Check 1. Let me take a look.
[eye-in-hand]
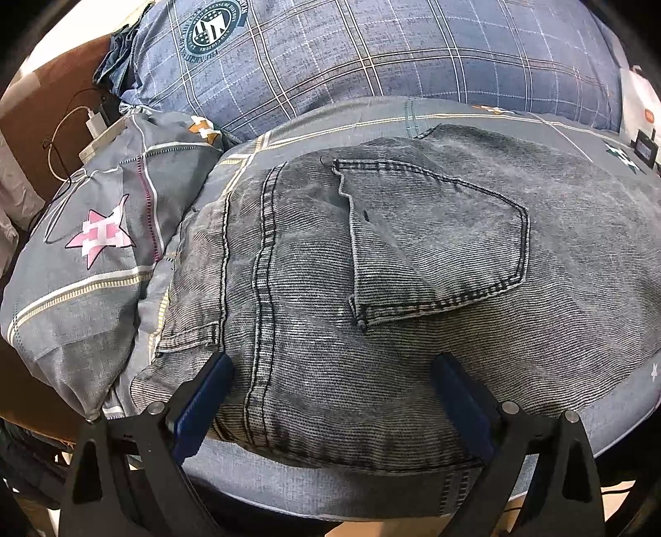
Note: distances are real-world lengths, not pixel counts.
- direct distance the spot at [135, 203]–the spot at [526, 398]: 413 mm
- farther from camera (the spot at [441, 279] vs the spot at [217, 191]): the spot at [217, 191]
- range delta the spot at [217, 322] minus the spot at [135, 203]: -109 mm
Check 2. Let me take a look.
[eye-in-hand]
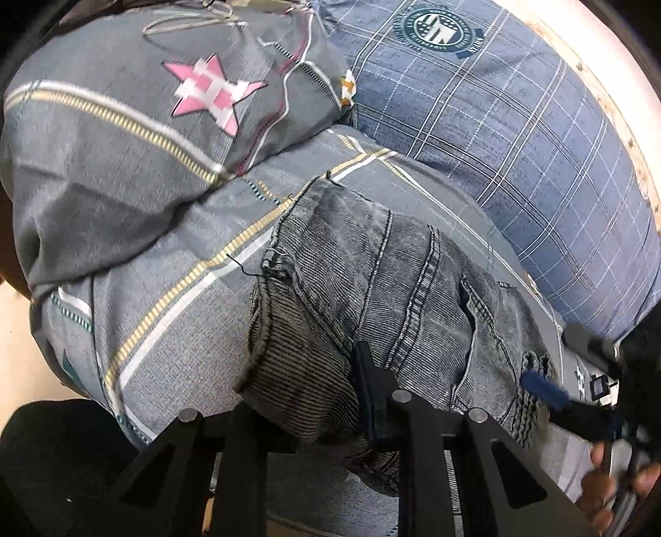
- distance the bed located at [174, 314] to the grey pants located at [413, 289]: 165 mm
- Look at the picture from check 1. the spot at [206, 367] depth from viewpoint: 100 mm
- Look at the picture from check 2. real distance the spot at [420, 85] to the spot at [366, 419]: 504 mm
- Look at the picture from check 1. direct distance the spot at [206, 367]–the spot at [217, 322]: 39 mm
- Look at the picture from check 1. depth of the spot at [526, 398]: 90 mm
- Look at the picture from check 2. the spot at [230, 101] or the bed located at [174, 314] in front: the bed located at [174, 314]
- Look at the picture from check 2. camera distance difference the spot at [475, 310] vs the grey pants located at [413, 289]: 26 mm
